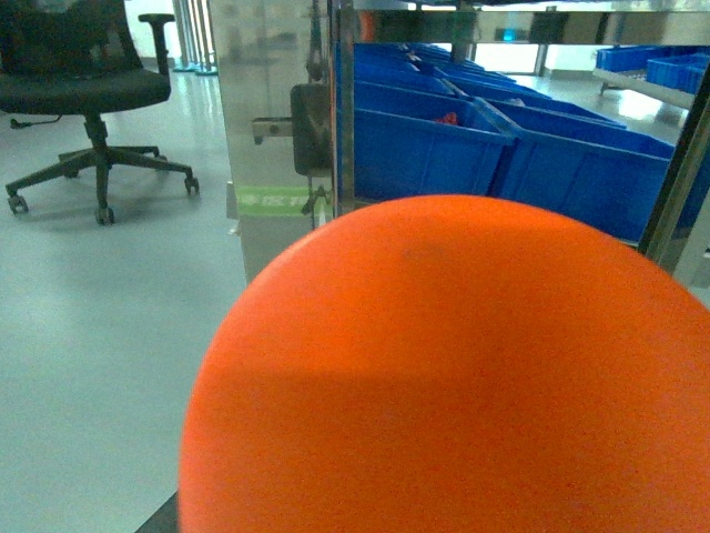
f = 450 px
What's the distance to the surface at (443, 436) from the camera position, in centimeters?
Roughly 5.9 cm from the viewpoint.
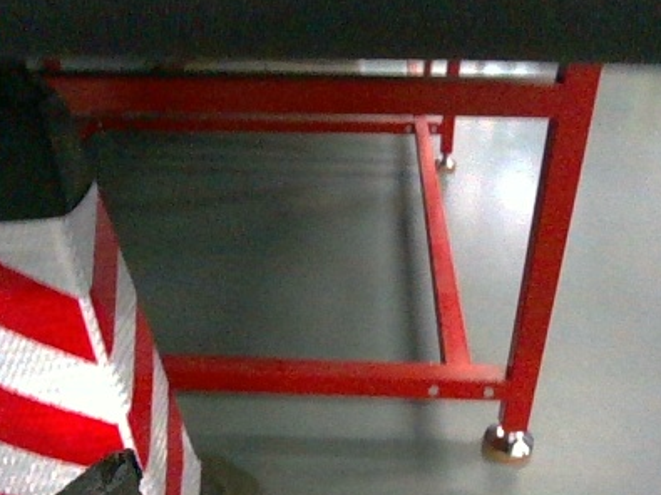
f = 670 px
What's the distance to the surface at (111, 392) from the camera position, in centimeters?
Roughly 62.0 cm from the viewpoint.
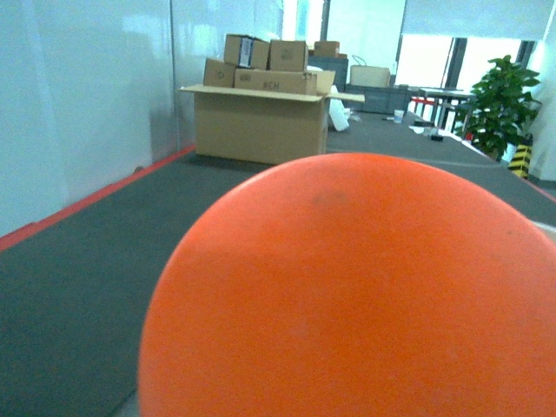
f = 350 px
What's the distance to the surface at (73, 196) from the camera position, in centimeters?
Roughly 86.0 cm from the viewpoint.
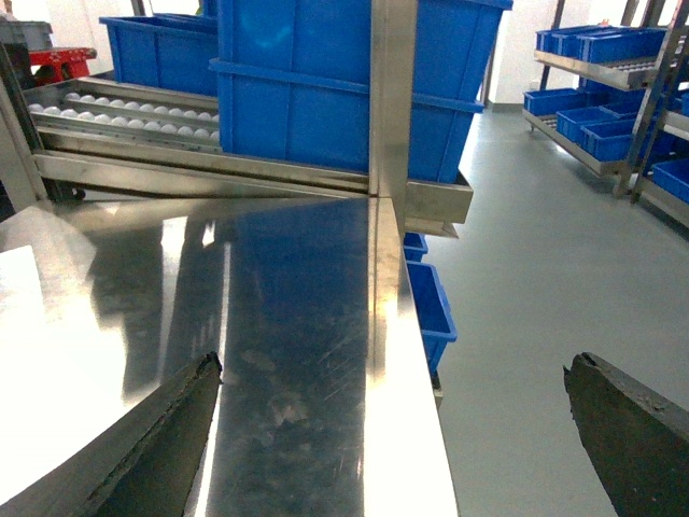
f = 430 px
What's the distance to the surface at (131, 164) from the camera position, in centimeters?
Roughly 75.3 cm from the viewpoint.
